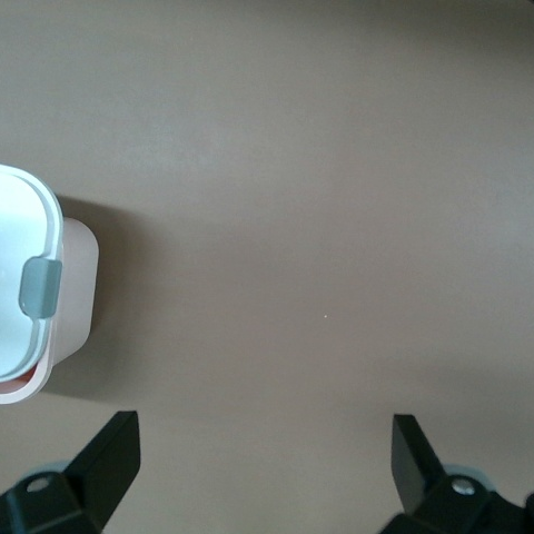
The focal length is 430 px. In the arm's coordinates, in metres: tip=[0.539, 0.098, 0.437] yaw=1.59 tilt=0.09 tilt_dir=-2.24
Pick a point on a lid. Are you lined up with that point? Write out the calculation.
Lid: pixel (0, 216)
Spot straight below the gripper: (309, 292)
Error right in the picture ~ -0.325 m
Error up in the picture ~ 0.100 m
Picture right, in the arm's axes = (cos(yaw), sin(yaw)) = (cos(1.59), sin(1.59)) = (-0.019, 1.000)
Picture up, in the arm's axes = (-sin(yaw), cos(yaw)) = (-1.000, -0.019)
Move = error right * picture right + error up * picture up = -0.325 * (-0.019, 1.000) + 0.100 * (-1.000, -0.019) = (-0.094, -0.327) m
Target = tip + move = (0.539, 0.098) + (-0.094, -0.327) = (0.445, -0.229) m
Distance to move = sqrt((-0.094)**2 + (-0.327)**2) = 0.340 m
Lined up (within 0.02 m)? 0.340 >= 0.02, so no
